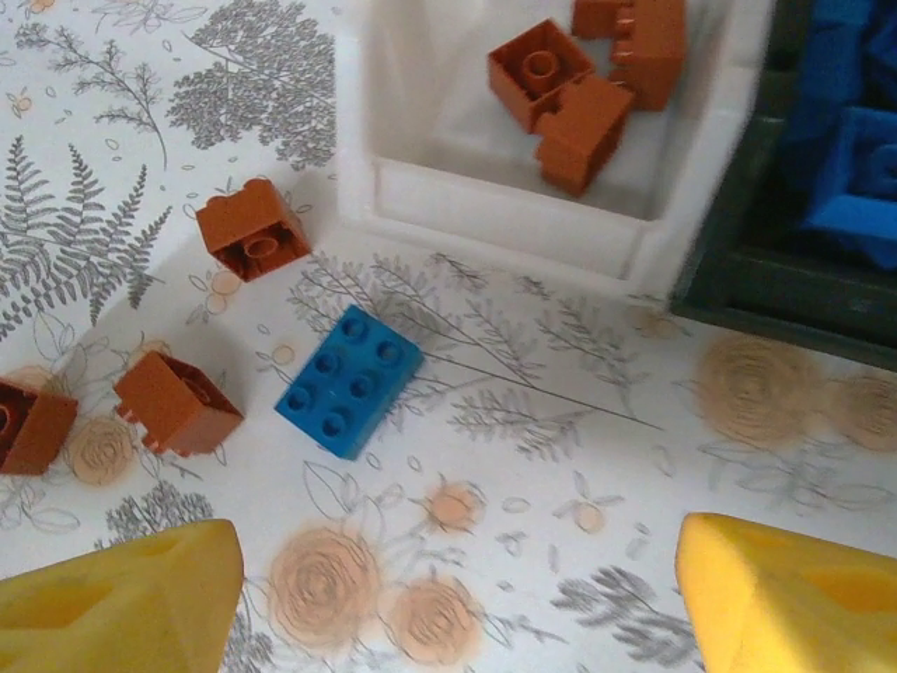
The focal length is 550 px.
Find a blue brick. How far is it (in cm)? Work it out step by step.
Location: (344, 391)
Opposite edges: (311, 437), (390, 328)
Size in the image = sqrt((390 - 311)^2 + (437 - 328)^2) = 135 px
Actual size ≈ 4.7 cm
Depth = focal length * actual size / size in the image = 550 * 4.7 / 135 = 19.1 cm
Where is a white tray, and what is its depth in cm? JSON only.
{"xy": [422, 84], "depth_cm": 22.1}
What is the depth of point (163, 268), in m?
0.238
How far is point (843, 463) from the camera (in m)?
0.190
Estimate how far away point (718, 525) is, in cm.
8.4
